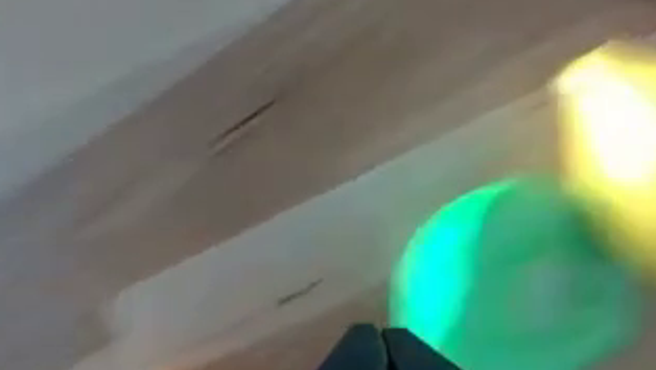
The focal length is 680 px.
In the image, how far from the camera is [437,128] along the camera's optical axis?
6.40 inches

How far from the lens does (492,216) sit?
0.134 metres

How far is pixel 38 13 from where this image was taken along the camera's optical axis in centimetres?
15.3

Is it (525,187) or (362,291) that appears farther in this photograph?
(362,291)

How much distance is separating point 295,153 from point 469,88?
0.044 m

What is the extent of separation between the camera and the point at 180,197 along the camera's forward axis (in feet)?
0.516

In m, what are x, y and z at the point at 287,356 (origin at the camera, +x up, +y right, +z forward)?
(-0.041, -0.010, 0.161)

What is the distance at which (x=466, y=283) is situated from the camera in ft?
0.432

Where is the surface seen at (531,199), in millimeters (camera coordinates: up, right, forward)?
(-3, 41, 138)

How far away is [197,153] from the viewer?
15.7 cm

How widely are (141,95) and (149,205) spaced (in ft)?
0.083

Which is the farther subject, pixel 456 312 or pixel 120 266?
pixel 120 266

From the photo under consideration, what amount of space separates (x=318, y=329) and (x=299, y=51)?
0.215ft

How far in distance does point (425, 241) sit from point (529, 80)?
50mm

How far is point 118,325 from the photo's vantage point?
6.17 inches

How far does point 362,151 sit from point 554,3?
0.188 feet

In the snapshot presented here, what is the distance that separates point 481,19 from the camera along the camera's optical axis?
6.40 inches

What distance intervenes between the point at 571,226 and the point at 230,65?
3.26 inches

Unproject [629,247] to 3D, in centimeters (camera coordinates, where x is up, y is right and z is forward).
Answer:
(-1.3, 6.3, 14.1)

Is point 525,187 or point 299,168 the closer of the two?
point 525,187

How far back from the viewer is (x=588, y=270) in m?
0.142
